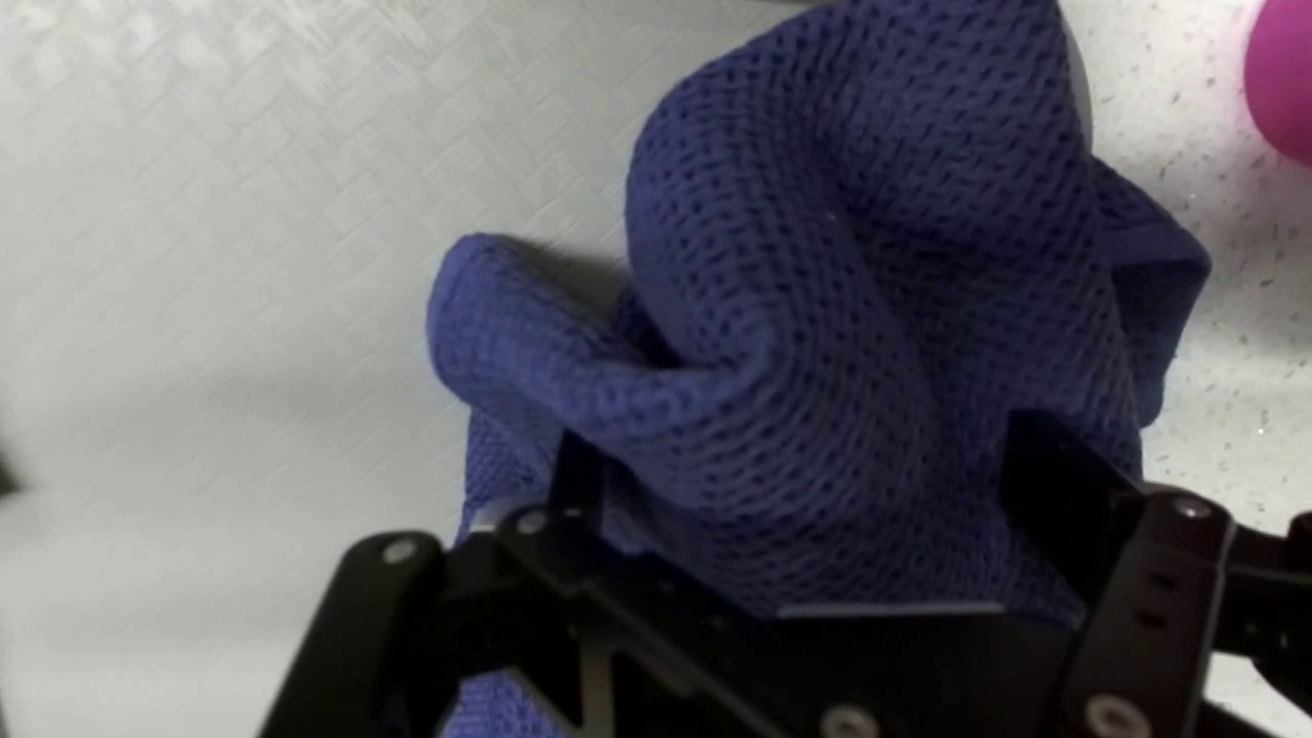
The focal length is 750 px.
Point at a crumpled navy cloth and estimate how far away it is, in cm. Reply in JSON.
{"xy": [870, 306], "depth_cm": 12.7}
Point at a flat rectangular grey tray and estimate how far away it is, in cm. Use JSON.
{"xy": [256, 306], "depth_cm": 19.4}
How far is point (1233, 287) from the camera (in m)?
0.195
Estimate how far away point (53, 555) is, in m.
0.219
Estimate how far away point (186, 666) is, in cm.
23.4
